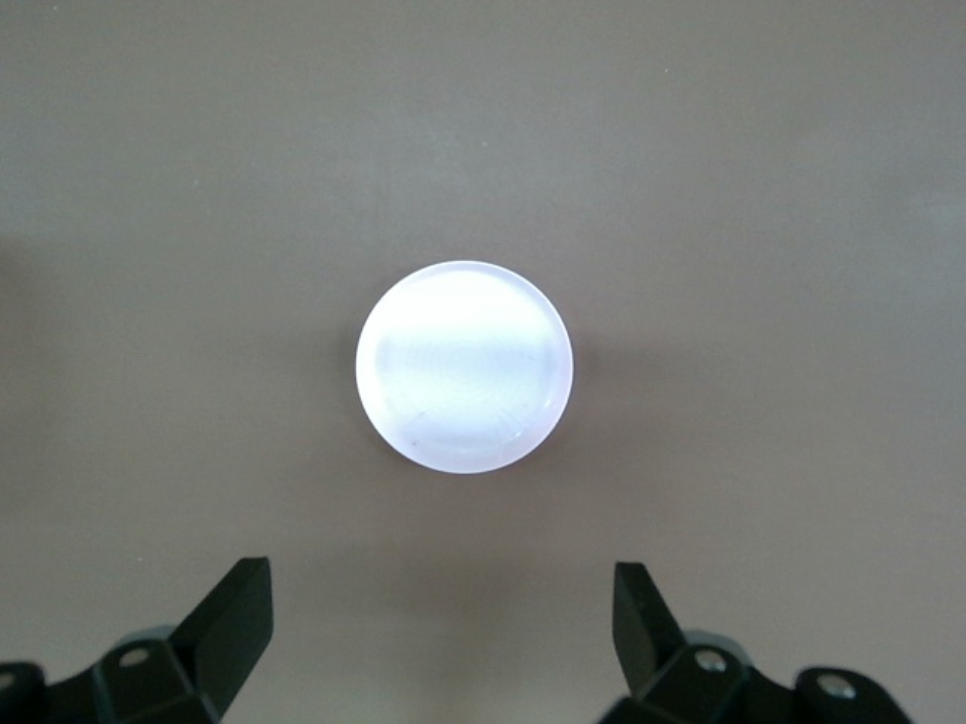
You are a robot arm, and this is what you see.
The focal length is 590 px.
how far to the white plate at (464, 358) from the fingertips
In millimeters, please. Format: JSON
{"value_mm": 353}
